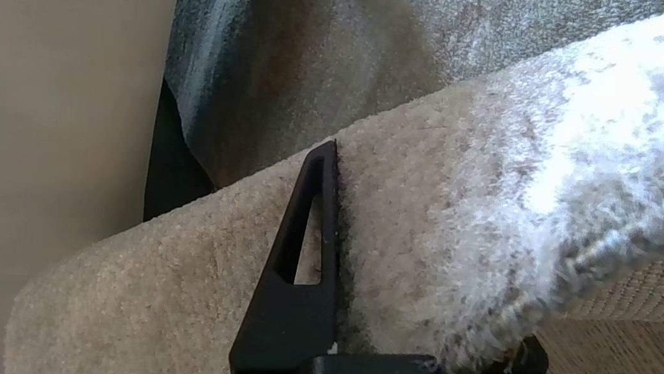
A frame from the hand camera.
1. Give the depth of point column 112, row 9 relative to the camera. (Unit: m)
approximately 0.191 m
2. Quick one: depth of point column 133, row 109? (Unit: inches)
approximately 8.9 in
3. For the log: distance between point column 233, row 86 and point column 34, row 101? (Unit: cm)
approximately 24.0 cm
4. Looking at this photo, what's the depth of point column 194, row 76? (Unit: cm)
approximately 47.2 cm
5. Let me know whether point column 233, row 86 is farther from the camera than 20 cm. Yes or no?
yes
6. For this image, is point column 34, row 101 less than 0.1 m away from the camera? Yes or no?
no
